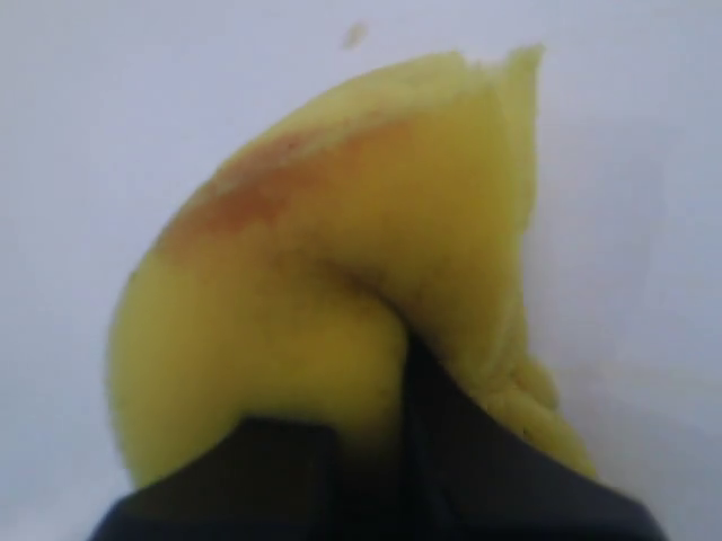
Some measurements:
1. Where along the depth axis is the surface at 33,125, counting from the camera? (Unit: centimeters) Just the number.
20.7
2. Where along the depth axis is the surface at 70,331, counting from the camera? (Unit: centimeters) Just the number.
23.8
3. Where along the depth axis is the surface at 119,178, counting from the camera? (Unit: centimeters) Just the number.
19.0
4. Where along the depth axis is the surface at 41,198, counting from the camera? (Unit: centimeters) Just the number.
22.0
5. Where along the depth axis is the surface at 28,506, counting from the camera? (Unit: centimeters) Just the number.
31.1
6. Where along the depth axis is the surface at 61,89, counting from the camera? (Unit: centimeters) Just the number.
19.2
